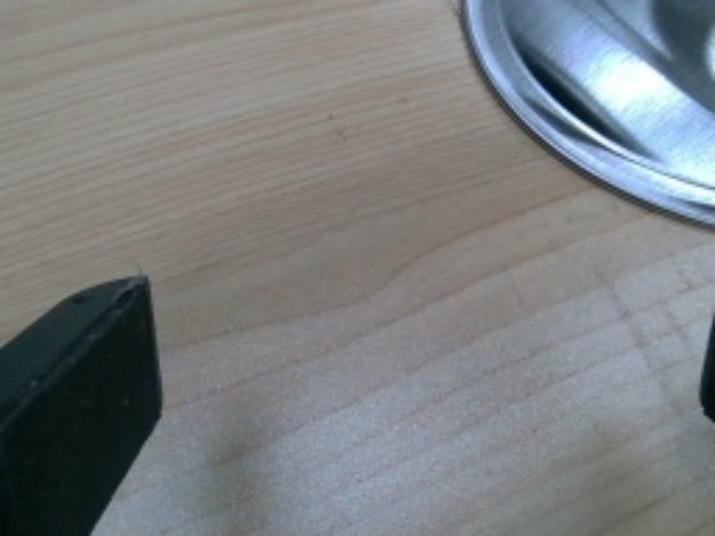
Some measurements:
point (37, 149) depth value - 6.2in
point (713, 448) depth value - 4.4in
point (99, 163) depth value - 6.1in
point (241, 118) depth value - 6.2in
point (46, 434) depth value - 2.5in
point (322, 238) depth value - 5.5in
